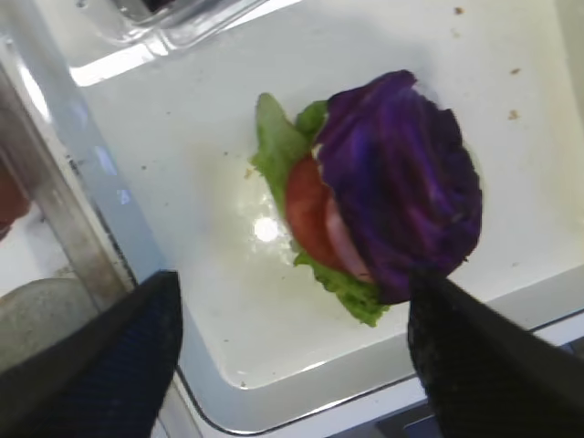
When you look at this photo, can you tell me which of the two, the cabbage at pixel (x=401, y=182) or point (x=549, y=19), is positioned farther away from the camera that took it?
point (x=549, y=19)
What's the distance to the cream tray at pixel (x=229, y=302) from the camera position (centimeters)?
24.4
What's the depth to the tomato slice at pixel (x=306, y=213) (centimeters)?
19.8
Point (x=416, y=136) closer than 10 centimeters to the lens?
no
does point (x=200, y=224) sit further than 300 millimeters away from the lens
no
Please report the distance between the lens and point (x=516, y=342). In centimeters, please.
7.9
